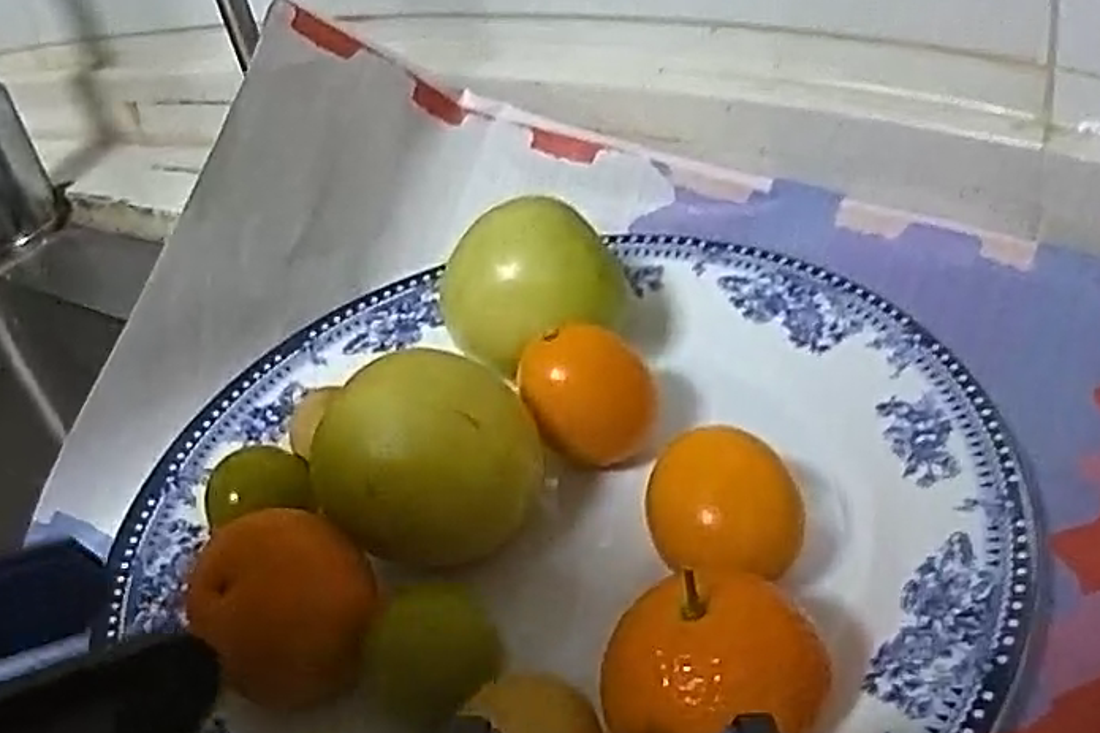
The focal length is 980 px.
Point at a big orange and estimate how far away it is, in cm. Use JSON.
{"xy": [277, 603], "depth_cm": 18.3}
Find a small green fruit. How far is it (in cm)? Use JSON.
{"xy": [432, 649], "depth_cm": 18.1}
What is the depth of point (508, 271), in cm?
23.5
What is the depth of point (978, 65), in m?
0.250
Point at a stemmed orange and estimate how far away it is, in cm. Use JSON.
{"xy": [714, 679], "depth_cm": 15.7}
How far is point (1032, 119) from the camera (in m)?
0.249
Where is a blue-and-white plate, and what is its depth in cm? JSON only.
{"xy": [929, 406], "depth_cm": 22.3}
